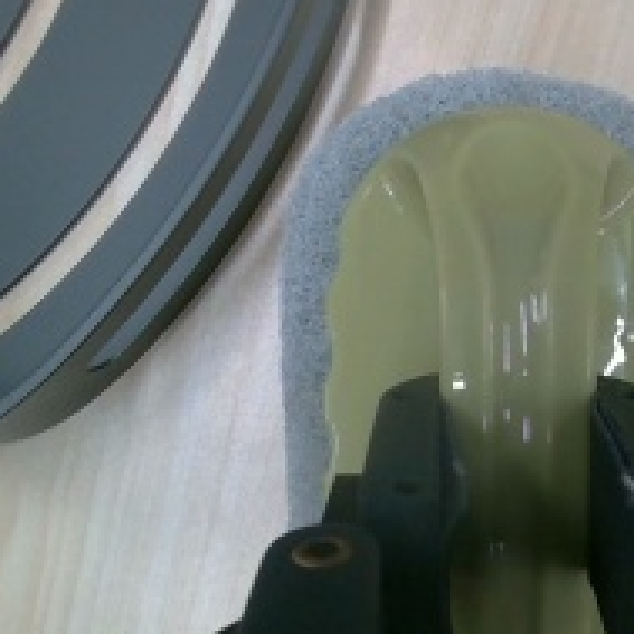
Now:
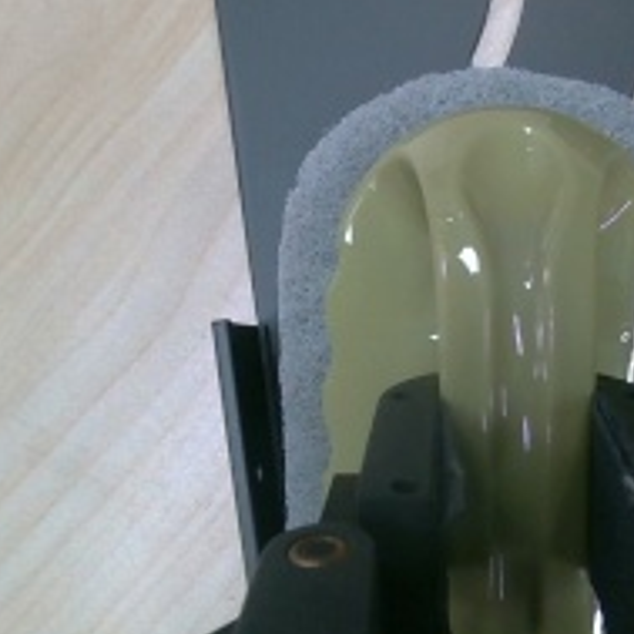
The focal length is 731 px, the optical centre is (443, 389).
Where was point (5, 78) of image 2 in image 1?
out of view
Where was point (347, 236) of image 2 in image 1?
moved
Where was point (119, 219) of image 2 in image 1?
out of view
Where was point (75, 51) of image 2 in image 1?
out of view
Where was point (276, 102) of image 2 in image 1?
out of view
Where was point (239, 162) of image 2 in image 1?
out of view
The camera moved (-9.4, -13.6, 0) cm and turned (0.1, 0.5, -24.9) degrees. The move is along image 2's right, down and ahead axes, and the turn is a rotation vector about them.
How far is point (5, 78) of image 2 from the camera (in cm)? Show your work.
In image 1: out of view, so can't triangulate
Estimated depth ≈ 17.1 cm
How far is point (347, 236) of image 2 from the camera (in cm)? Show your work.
In image 1: it moved, so can't triangulate
Estimated depth ≈ 11.6 cm
